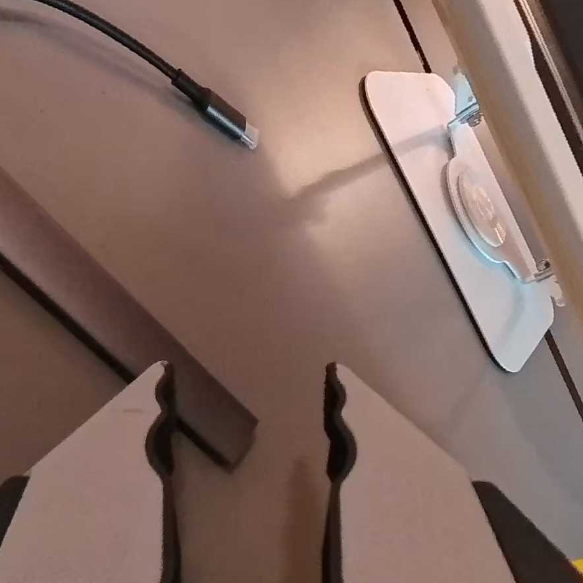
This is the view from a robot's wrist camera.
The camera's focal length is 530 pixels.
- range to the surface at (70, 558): 6.8 cm
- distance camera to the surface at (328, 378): 13.2 cm
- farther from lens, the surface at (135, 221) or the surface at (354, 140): the surface at (354, 140)
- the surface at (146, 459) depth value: 9.0 cm
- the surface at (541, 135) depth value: 28.1 cm
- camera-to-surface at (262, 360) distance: 21.4 cm
